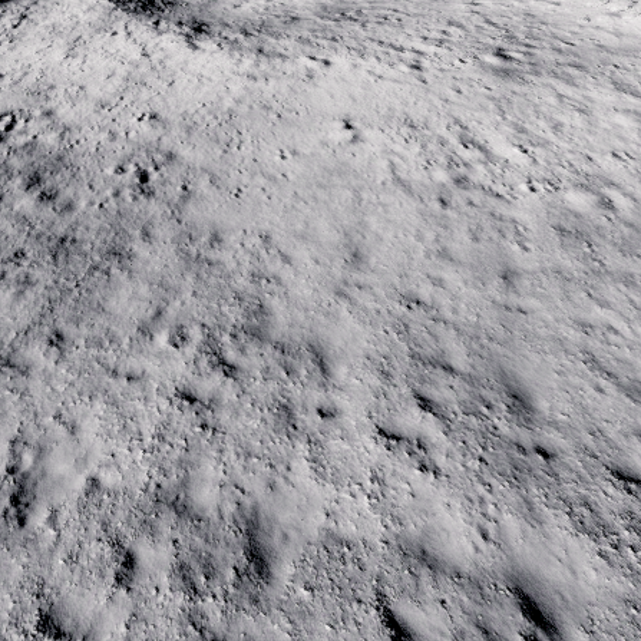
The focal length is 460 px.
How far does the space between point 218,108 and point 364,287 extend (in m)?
13.1

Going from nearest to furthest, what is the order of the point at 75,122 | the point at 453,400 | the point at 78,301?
the point at 453,400 < the point at 78,301 < the point at 75,122

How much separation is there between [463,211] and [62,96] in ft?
61.6

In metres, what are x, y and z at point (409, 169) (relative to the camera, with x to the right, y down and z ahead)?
(3.21, -5.34, 16.42)

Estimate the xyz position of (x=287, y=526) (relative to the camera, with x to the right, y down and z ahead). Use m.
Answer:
(-0.51, 3.32, 7.29)

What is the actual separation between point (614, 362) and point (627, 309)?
6.73 feet

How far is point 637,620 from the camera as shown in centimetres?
605

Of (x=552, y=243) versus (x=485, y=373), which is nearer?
(x=485, y=373)

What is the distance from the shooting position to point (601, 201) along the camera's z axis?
1455cm

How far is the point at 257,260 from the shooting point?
41.7ft

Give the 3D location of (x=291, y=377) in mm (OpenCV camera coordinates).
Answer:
(-580, 1219, 9632)

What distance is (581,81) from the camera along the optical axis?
68.7ft

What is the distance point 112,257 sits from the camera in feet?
42.1

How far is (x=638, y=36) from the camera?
23804 millimetres

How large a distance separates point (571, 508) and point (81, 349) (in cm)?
1020

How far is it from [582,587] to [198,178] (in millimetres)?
15156

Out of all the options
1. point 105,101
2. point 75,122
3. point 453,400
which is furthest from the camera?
point 105,101

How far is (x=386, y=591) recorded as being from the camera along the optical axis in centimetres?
648

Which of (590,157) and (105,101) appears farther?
(105,101)

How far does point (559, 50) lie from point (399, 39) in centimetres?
872

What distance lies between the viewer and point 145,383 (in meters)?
9.56

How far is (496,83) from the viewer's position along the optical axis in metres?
21.5
